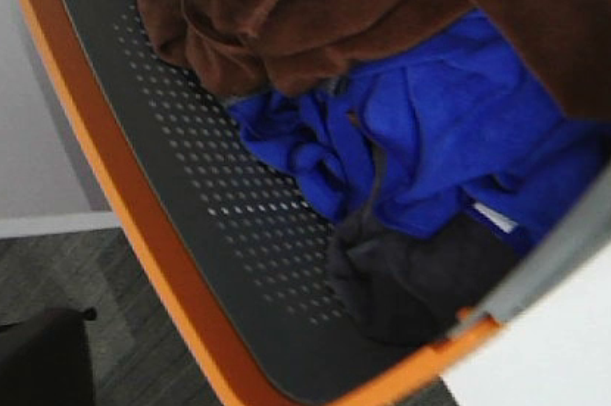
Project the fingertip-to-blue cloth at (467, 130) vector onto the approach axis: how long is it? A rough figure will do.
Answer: 11 in.
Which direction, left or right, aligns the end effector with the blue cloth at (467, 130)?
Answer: Right.
